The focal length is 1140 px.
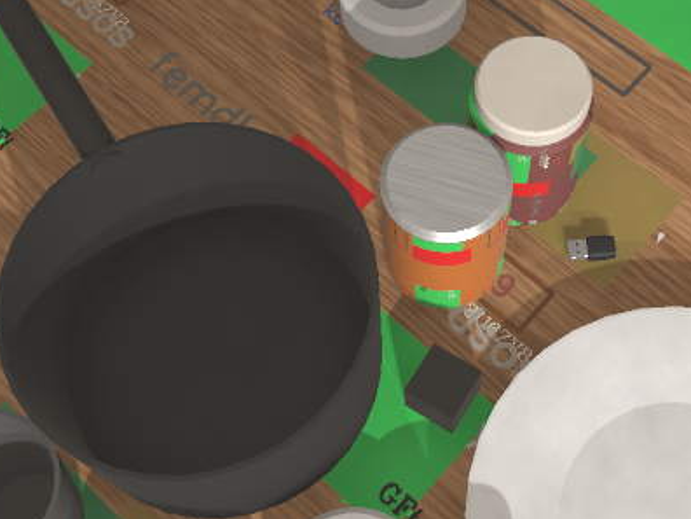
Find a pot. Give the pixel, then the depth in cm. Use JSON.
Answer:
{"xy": [182, 296], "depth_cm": 72.4}

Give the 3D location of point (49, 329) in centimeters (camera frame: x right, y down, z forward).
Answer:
(-17.1, 4.0, 67.9)

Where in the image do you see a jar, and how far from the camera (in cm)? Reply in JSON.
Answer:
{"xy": [534, 119], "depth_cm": 62.4}

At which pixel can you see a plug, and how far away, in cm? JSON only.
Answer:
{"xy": [592, 249], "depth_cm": 70.9}

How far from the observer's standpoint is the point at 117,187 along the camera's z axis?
675 mm

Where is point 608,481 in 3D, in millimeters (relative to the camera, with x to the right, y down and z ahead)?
(152, 128, 659)

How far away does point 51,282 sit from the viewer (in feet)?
2.21

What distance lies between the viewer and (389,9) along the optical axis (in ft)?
2.49

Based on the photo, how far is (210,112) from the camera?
2.555ft

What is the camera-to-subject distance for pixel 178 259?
73.4cm

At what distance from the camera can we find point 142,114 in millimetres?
782

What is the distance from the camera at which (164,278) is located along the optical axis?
0.73 meters

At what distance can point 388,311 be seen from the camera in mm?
714

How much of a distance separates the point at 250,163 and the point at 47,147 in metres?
0.18
